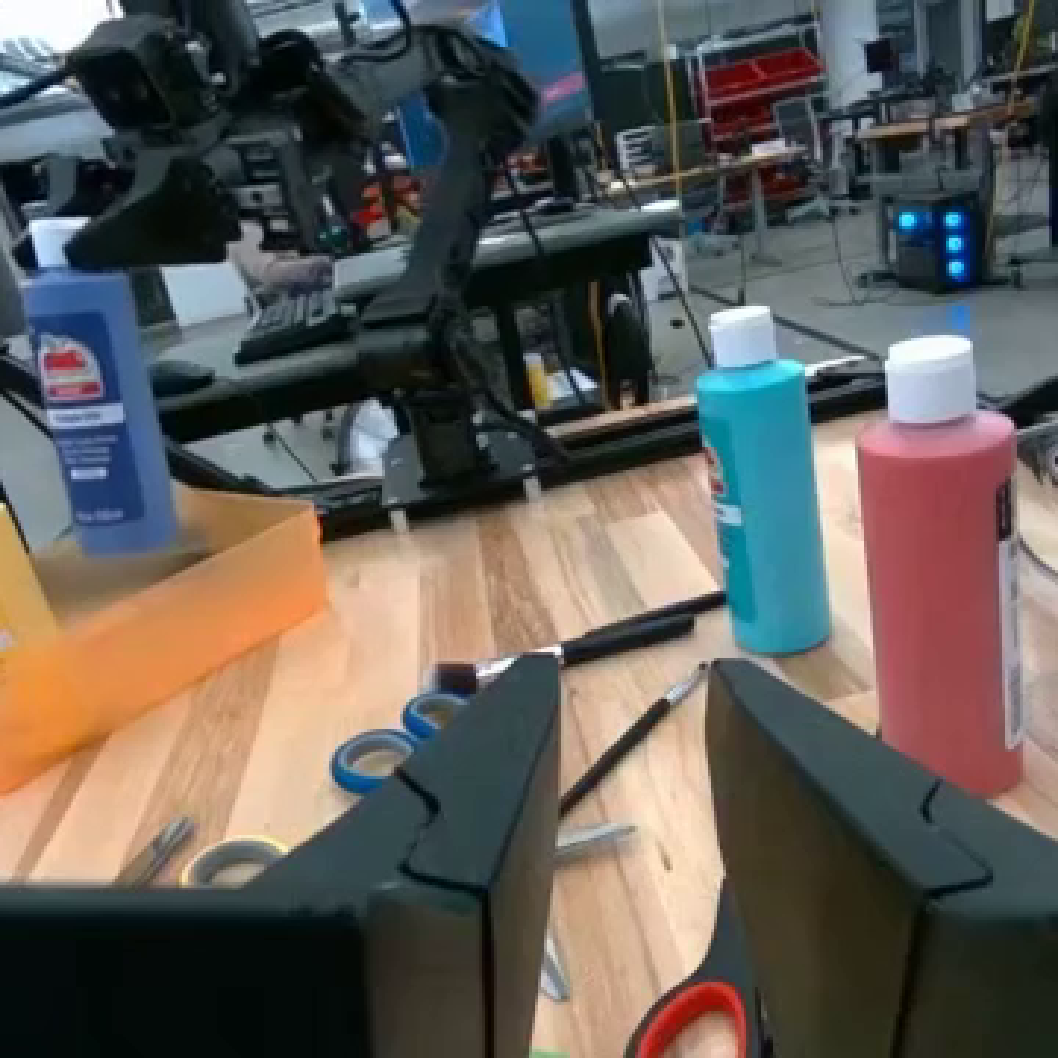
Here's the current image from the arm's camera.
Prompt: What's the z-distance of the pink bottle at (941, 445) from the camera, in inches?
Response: Roughly 11.7 in from the viewpoint.

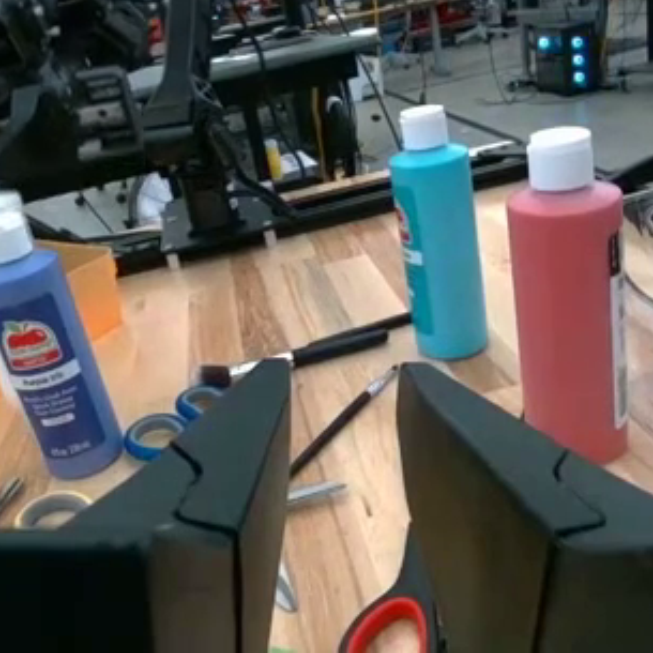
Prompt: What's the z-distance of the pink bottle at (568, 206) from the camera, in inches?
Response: Roughly 11.7 in from the viewpoint.

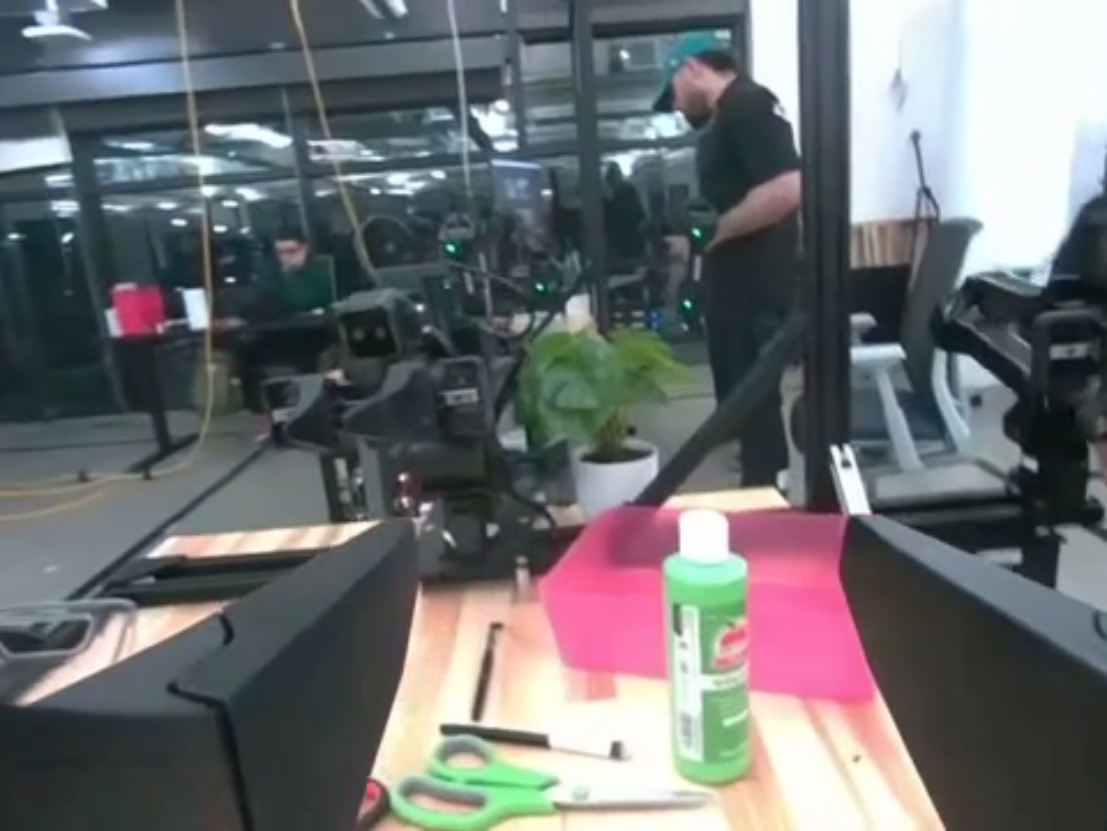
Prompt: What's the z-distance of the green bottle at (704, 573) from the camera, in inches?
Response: Roughly 17.1 in from the viewpoint.

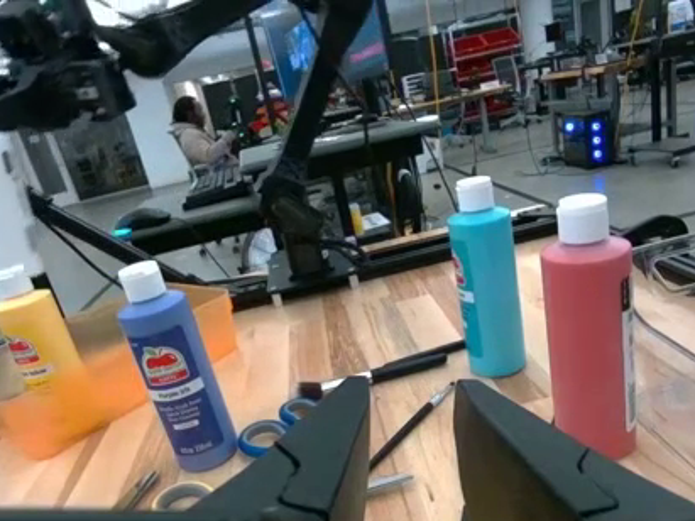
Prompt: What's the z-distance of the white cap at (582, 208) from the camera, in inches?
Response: Roughly 11.7 in from the viewpoint.

